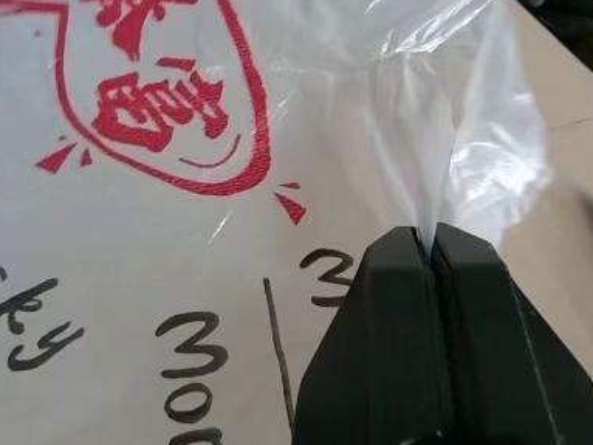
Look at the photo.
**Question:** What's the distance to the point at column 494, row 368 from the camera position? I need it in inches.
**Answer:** 2.4 inches

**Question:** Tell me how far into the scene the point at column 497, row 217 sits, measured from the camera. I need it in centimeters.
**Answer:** 12.4 centimeters

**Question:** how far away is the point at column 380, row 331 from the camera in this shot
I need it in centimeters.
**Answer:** 6.4 centimeters

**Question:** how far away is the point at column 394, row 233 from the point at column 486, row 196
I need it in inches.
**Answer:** 1.6 inches

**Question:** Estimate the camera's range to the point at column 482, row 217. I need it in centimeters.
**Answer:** 12.1 centimeters

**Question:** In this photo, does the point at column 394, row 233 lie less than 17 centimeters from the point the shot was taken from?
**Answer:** yes

